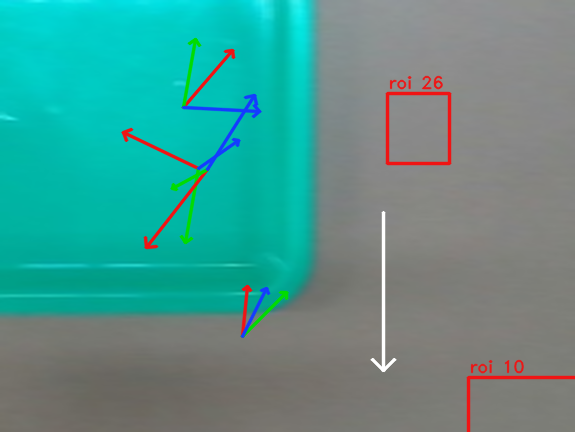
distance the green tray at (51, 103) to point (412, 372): 305 millimetres
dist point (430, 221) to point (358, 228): 48 millimetres
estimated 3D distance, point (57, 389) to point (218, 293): 138 millimetres
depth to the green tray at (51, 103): 542 millimetres
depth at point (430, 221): 585 millimetres
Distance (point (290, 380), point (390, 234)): 121 millimetres
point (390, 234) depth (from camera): 584 millimetres
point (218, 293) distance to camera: 545 millimetres
